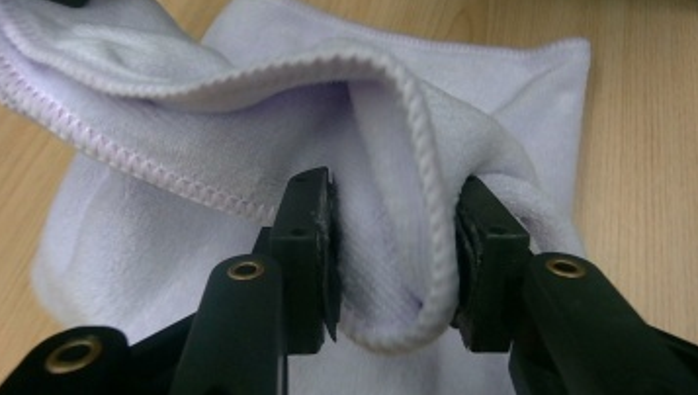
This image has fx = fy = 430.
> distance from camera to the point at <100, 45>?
100 millimetres
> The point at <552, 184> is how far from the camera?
172 millimetres
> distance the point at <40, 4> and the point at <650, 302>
201 millimetres
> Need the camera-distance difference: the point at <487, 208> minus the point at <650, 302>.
-60 millimetres
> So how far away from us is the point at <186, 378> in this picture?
50 millimetres
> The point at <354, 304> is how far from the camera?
95 millimetres
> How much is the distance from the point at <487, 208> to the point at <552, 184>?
101 millimetres
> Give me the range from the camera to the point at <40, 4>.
98 millimetres
